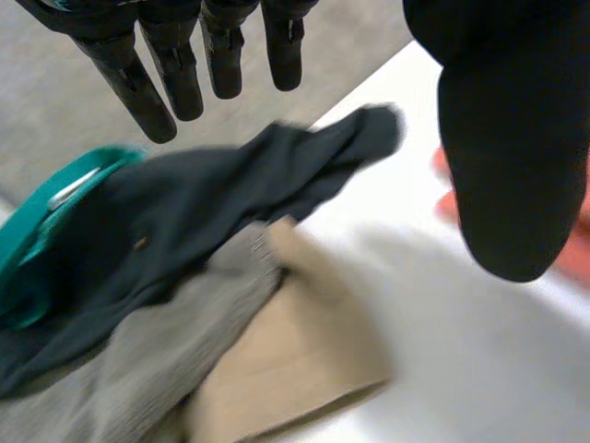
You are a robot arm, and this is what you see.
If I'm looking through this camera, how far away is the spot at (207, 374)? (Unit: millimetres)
Around 199 mm

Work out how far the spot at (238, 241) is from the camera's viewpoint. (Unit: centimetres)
Around 29.9 cm

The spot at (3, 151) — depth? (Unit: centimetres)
Around 54.9 cm

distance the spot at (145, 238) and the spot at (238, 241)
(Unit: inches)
Around 4.0 in

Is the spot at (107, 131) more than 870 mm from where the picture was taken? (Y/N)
N

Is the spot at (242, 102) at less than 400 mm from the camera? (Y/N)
N

